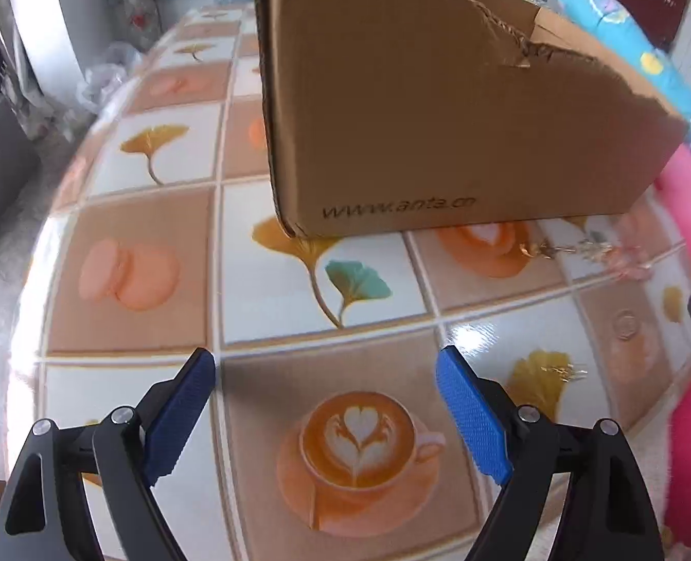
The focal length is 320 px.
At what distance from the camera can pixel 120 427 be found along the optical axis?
5.7 centimetres

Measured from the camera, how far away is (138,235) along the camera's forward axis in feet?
0.460

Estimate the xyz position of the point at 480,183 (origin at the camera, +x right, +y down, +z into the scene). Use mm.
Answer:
(64, -45, 133)

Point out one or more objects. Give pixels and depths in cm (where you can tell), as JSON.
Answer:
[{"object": "torn-sided cardboard box", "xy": [427, 111], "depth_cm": 9.3}, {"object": "gold chain", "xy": [565, 249]}, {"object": "tiled-pattern table", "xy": [272, 260], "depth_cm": 14.3}]

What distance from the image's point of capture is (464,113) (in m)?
0.095

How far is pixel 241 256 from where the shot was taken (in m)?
0.143

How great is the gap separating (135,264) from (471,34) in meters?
0.170

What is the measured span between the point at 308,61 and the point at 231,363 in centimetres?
11.0

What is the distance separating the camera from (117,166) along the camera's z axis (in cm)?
16.2

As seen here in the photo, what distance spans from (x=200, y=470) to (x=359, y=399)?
6.9cm

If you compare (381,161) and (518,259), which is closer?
(381,161)

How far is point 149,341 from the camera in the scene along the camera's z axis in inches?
4.58

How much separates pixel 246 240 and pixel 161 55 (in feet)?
1.061

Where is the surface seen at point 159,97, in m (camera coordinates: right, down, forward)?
(-0.160, -0.159, 0.206)

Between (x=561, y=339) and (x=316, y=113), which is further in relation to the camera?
(x=561, y=339)

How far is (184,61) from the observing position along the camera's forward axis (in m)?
0.248

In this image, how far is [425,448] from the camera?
11.0 cm

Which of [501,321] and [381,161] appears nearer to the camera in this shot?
[381,161]
